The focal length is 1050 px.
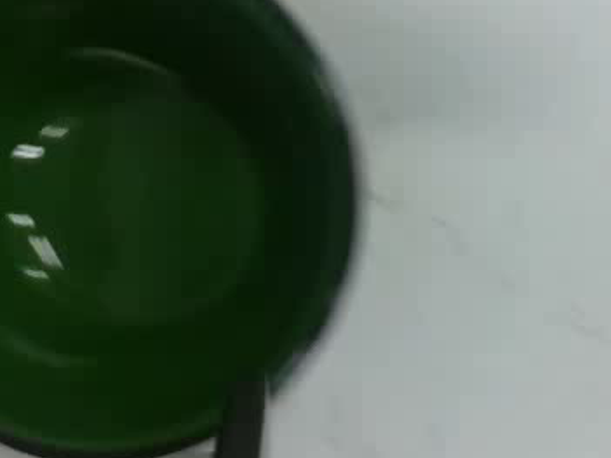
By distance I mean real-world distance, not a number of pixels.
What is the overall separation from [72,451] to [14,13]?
13.6cm

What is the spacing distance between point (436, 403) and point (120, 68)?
0.156 metres

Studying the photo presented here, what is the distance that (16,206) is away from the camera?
36.2 centimetres

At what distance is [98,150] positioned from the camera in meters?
0.365

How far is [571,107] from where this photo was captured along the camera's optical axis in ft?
1.161

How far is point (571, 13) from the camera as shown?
1.163 feet

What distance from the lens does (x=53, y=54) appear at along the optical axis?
1.132 ft

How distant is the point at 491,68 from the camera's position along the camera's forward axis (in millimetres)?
358

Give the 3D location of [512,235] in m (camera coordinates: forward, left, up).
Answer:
(0.356, -0.070, -0.002)

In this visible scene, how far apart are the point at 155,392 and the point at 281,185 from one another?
3.12 inches

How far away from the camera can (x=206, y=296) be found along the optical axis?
362 millimetres

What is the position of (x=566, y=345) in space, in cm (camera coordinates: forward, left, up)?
(35.3, -8.8, -3.9)

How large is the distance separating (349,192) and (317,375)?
72mm

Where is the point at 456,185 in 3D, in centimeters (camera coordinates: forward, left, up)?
(35.8, -5.2, 1.5)

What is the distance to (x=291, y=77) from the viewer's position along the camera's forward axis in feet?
1.055

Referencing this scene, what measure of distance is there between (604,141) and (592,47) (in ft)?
0.105

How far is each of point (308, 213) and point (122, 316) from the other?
7.8cm

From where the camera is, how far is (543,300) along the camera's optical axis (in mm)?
354
